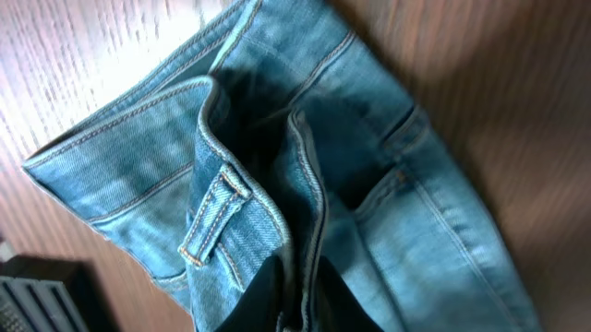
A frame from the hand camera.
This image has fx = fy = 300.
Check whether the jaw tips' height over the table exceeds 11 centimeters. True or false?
False.

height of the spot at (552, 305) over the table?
0.0 centimeters.

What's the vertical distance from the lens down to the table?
14.7 centimeters.

